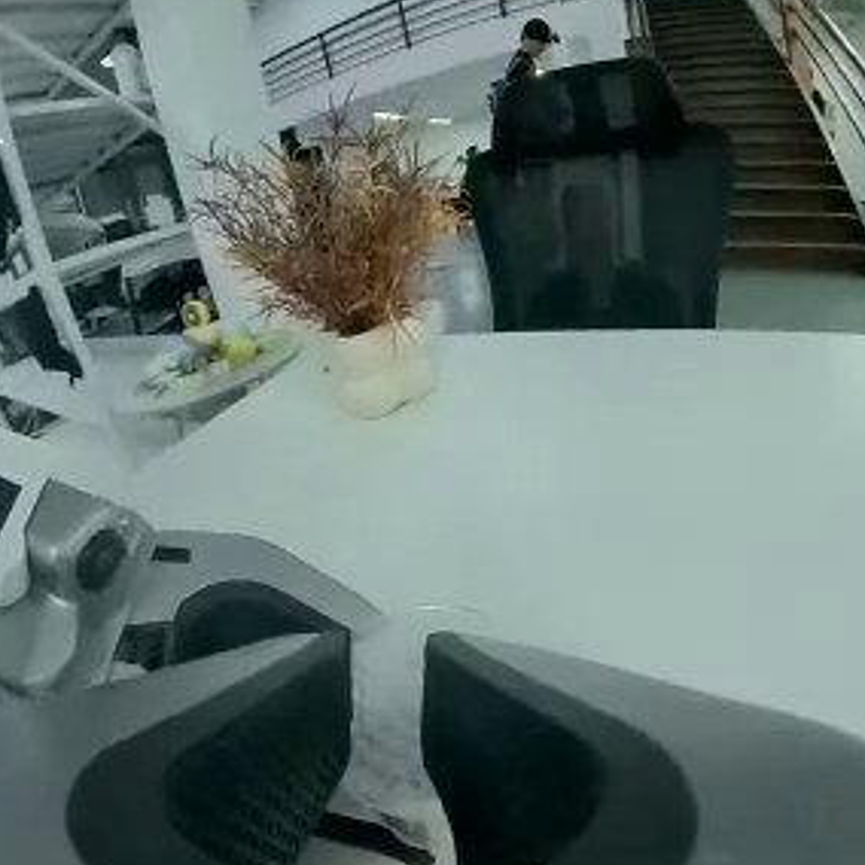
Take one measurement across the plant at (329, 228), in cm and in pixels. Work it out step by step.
True size ≈ 14.2 cm
Endpoints: (302, 151), (365, 329)
Size in pixels = √((365 − 302)² + (329 − 151)²) = 189 px
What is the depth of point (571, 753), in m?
0.076
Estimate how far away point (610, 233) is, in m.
0.774
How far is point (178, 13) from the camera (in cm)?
90.2
